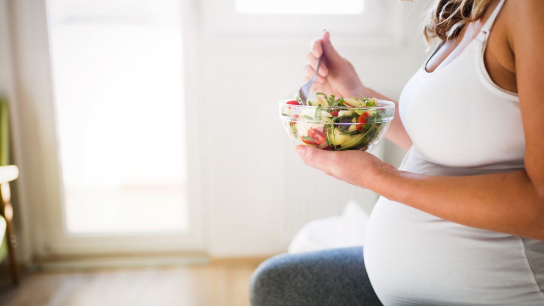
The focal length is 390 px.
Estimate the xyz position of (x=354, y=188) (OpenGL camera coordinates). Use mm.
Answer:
(413, -178, -1949)

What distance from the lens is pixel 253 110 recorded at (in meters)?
1.93

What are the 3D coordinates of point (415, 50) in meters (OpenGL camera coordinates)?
(0.71, 0.50, -1.91)

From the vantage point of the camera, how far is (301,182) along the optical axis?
192 cm

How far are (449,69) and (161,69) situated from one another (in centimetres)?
169

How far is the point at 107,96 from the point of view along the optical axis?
6.66 ft

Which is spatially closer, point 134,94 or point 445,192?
point 445,192

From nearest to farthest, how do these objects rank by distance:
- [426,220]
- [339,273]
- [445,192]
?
[445,192] < [426,220] < [339,273]

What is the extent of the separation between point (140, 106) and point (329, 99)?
1611 mm

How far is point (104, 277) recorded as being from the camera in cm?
197

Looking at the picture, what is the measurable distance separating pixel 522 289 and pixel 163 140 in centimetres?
194

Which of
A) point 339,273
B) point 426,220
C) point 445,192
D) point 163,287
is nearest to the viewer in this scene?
point 445,192

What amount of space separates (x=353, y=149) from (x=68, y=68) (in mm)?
1805

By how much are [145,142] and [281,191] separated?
83 centimetres

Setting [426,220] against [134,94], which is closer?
[426,220]

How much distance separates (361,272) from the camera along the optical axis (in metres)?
0.83

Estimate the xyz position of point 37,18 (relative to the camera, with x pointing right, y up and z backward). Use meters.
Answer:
(-1.13, 0.64, -1.86)

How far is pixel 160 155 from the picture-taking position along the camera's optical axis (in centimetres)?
239

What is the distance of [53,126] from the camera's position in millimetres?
1982

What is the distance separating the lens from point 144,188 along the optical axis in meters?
2.85

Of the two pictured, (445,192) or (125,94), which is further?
(125,94)

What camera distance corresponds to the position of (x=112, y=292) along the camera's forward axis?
184 centimetres

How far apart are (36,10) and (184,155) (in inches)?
38.7
